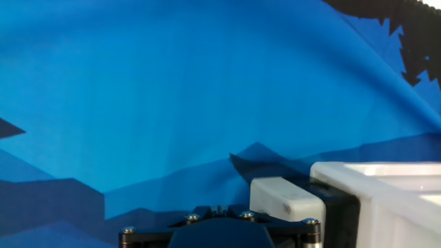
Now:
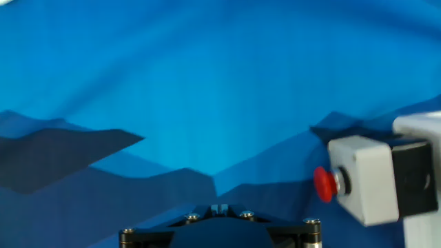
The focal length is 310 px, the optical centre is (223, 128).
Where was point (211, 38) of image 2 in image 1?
[135, 31]
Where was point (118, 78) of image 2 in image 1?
[5, 50]
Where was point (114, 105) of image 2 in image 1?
out of view
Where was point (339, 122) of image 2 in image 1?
[259, 156]
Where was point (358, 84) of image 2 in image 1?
[286, 120]
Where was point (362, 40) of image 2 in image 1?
[298, 75]
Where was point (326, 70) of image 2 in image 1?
[257, 98]
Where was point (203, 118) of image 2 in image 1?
[108, 122]
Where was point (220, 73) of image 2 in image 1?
[139, 74]
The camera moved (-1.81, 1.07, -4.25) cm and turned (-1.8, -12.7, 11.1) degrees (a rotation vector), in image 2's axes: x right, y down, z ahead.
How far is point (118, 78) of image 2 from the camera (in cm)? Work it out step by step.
Same point in image 1: (5, 50)
Lens distortion: small
Corrected for the turn = (5, 50) rotated by (1.8, 12.7, -11.1) degrees = (84, 82)
Disparity in x = 84 - 118 = -34 px
Pixels from centre = 84 - 223 = -139 px
Depth = (focal length * move right - pixels from centre * move ahead) / disparity = (310 * (-1.81) - (-139) * (-4.25)) / (-34) = (-561.1 - 590.75) / (-34) = -1151.85 / (-34) = 33.9 cm
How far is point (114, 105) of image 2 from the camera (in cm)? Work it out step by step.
Same point in image 1: out of view, so can't triangulate
Estimated depth ≈ 33.3 cm
